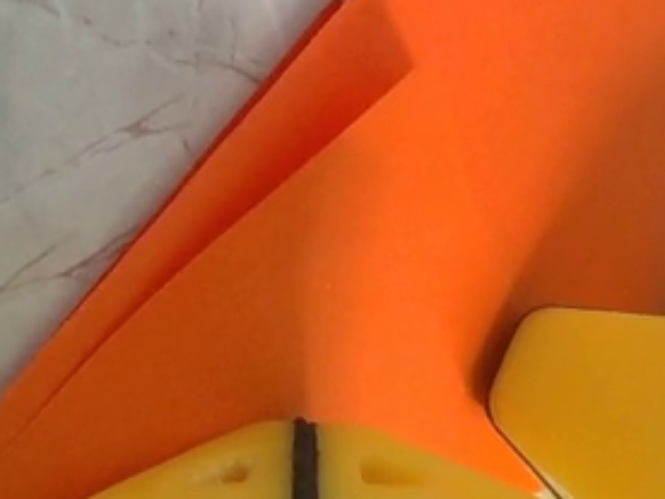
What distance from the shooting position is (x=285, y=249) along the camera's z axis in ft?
0.290

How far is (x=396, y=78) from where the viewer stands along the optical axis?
0.093 metres

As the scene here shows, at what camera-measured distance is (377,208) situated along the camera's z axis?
9.6cm

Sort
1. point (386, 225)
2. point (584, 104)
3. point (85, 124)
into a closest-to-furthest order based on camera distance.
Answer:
point (85, 124), point (386, 225), point (584, 104)

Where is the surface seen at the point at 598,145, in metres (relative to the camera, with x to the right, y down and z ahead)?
(0.035, -0.014, 0.124)

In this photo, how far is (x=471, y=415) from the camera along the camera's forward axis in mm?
119

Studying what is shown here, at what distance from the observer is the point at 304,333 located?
0.093 metres

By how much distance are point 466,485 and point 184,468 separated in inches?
0.92

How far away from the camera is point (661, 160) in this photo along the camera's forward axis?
138mm

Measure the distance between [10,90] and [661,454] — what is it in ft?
0.249

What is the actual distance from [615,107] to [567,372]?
0.036 meters

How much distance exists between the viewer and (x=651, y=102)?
0.132m

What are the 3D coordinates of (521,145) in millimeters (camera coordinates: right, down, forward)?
(22, -12, 112)

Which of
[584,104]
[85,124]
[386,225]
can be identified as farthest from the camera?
[584,104]

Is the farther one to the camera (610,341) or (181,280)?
(610,341)

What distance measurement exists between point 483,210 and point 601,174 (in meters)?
0.026

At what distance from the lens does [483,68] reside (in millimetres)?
103

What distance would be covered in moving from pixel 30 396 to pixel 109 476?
11mm

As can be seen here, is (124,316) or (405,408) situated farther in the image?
(405,408)

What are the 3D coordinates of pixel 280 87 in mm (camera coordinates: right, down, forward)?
(-5, -14, 83)

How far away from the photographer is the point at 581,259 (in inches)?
5.08
